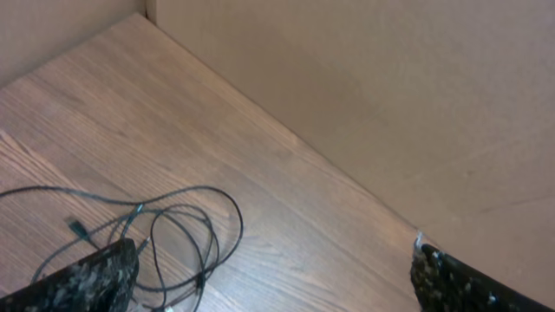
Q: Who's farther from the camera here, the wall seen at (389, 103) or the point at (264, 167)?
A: the point at (264, 167)
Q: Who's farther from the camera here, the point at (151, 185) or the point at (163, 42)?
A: the point at (163, 42)
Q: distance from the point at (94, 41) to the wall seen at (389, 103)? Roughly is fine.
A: 626 millimetres
